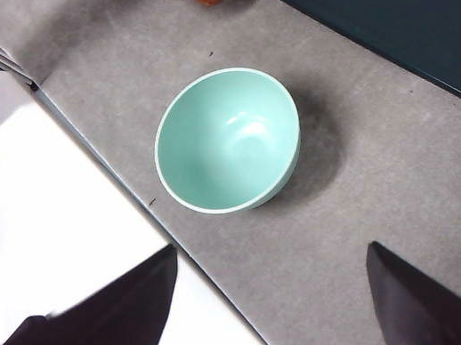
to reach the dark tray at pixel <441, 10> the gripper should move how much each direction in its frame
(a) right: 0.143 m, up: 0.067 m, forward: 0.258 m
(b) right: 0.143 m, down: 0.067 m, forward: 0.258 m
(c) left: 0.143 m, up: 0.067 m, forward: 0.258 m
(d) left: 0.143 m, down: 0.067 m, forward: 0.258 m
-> (a)
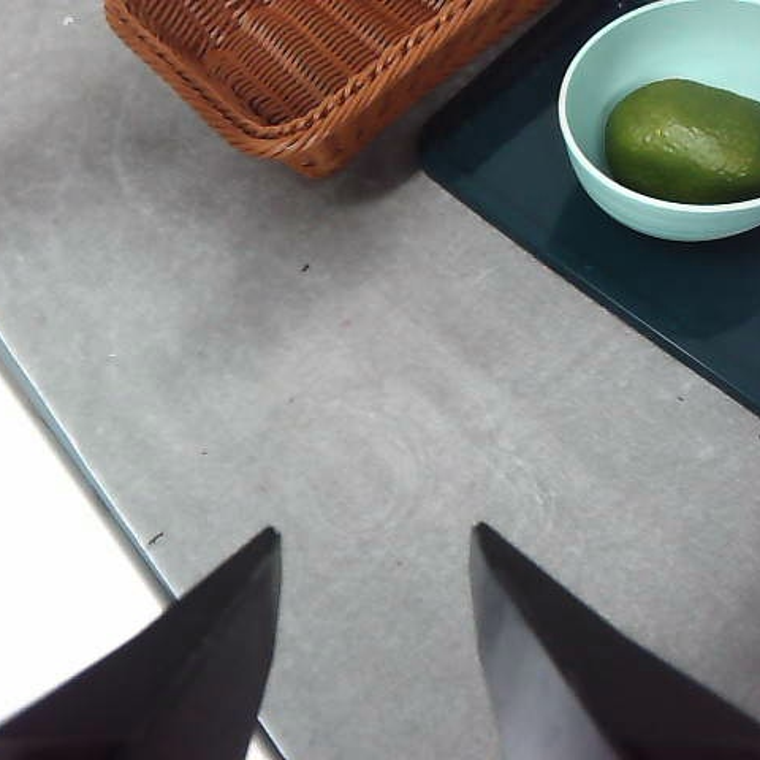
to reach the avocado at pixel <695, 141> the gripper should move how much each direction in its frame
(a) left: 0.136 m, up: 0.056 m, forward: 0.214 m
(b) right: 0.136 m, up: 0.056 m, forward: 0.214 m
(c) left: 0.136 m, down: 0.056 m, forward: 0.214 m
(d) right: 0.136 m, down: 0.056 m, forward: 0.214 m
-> (b)
